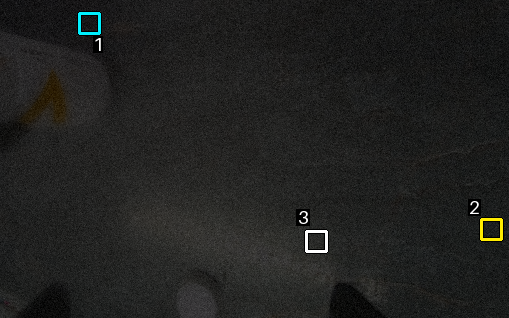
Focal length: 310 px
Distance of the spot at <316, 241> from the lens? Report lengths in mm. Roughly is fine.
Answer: 257
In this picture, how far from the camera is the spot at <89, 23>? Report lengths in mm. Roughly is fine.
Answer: 270
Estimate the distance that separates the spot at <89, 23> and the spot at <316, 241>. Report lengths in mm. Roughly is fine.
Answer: 278
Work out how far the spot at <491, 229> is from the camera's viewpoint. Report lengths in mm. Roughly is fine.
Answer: 237
